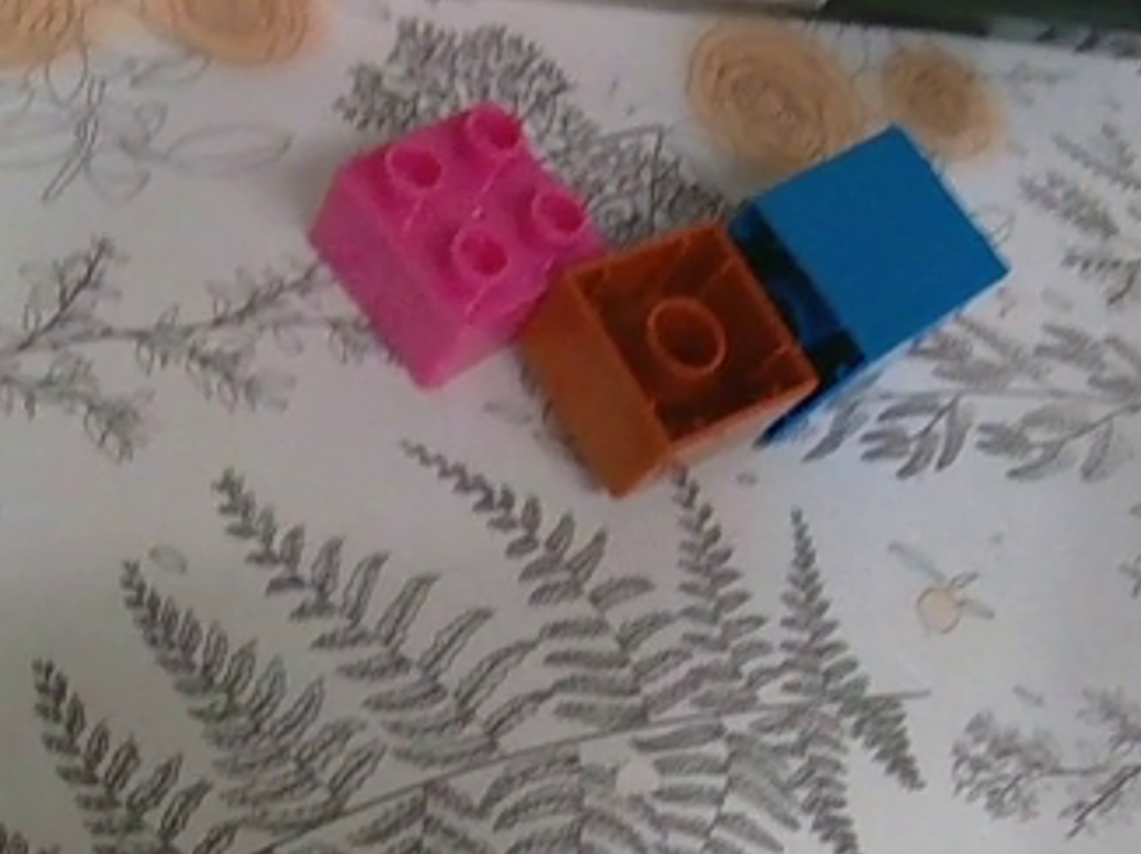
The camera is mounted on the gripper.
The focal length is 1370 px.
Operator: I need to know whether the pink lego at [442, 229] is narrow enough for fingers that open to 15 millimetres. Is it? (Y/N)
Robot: N
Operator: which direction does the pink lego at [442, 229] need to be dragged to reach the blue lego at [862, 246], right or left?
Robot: right
